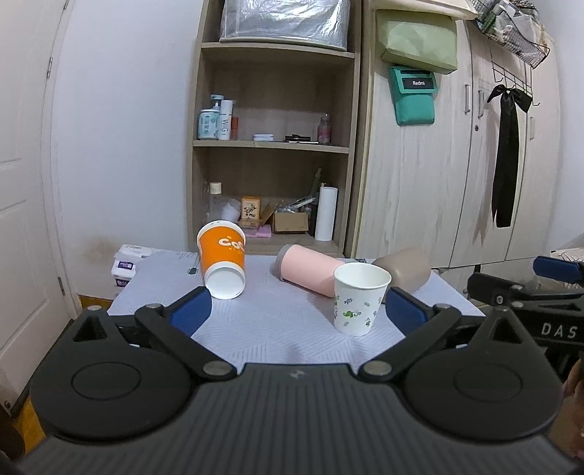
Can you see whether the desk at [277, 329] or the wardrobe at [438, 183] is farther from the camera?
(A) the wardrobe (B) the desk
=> (A)
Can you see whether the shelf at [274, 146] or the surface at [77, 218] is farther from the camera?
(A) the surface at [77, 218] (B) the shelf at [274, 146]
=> (A)
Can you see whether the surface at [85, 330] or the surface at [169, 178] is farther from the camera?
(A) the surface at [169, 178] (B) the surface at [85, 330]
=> (A)
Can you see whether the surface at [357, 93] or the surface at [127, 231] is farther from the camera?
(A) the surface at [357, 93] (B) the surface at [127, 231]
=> (B)
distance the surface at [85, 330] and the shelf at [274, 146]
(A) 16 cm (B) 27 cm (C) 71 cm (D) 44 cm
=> (C)
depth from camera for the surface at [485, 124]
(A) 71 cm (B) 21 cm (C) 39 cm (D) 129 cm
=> (A)
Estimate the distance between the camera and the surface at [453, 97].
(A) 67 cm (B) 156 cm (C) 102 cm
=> (A)
